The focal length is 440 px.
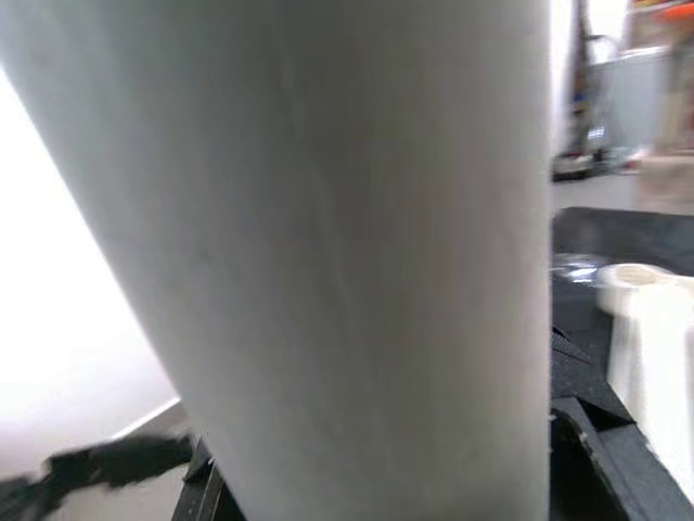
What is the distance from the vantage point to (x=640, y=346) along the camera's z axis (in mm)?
353

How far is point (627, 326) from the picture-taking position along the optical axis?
424mm

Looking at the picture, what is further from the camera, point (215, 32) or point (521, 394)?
point (521, 394)

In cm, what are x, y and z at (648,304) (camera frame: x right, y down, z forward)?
(26.9, 4.2, 39.4)

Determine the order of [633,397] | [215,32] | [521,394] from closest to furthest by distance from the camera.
[215,32] < [521,394] < [633,397]

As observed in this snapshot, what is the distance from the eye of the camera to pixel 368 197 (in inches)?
1.67

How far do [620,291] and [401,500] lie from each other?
1.559 feet

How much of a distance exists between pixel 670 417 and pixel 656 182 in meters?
0.797

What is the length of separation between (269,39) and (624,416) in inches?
2.72

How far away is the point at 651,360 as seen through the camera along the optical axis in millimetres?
330

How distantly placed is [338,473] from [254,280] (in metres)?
0.030

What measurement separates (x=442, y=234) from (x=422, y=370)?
17 millimetres

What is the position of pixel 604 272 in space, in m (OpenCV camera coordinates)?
(0.310, 0.019, 0.533)

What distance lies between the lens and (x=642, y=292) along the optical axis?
16.38 inches

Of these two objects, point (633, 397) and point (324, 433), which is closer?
point (324, 433)

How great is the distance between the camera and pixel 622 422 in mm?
65

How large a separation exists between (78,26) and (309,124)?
0.022 metres

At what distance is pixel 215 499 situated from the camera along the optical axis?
0.065m

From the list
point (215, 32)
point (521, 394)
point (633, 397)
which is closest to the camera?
point (215, 32)

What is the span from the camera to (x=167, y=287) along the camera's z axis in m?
0.050

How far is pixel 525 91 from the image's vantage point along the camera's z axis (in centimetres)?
4.6

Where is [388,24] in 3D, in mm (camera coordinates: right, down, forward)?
(4, -20, 38)
